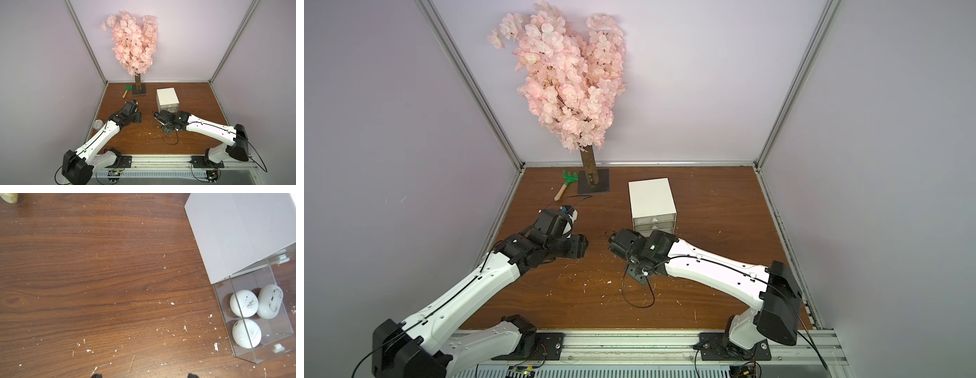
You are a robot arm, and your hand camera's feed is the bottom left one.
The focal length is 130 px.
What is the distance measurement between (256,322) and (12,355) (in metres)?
0.448

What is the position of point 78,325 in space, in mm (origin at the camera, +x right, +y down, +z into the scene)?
(-119, 65, 212)

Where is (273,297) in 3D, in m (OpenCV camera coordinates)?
(0.239, 0.023, 0.258)

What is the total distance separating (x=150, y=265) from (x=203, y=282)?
11.2 cm

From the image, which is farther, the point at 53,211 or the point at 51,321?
the point at 53,211

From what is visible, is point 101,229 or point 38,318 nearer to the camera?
point 38,318

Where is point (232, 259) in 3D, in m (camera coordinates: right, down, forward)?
(0.133, -0.038, 0.218)

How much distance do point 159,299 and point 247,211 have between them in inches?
6.64

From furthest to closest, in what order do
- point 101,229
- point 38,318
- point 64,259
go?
1. point 101,229
2. point 64,259
3. point 38,318

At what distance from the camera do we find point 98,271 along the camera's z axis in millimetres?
241

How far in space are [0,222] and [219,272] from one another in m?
0.399

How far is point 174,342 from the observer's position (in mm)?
233

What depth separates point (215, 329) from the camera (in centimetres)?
25.3

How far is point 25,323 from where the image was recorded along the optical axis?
19.9 cm

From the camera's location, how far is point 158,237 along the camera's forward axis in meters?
0.280

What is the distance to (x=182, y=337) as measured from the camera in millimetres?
238

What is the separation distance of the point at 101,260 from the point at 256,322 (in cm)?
33.5

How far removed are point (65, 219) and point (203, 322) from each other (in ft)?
1.055

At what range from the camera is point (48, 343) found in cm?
19.7

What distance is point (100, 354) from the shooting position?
0.677ft

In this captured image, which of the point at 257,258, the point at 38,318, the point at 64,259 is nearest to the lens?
the point at 257,258

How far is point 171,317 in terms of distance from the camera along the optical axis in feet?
0.799

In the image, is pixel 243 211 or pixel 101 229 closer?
pixel 243 211
